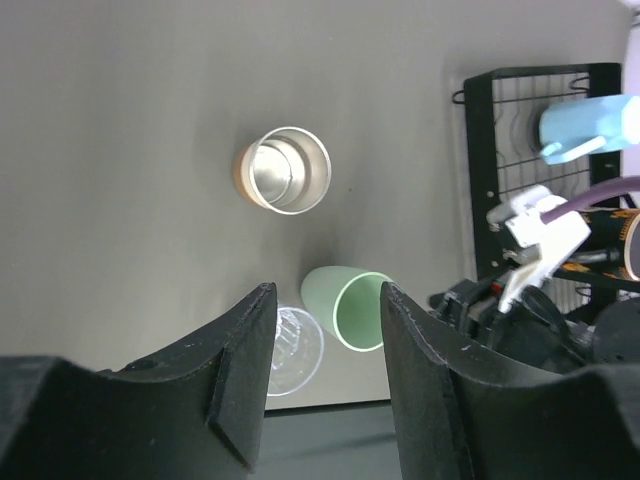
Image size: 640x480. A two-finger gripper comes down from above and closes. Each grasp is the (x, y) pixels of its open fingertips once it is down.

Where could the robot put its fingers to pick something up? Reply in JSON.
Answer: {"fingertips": [[273, 124], [287, 219]]}

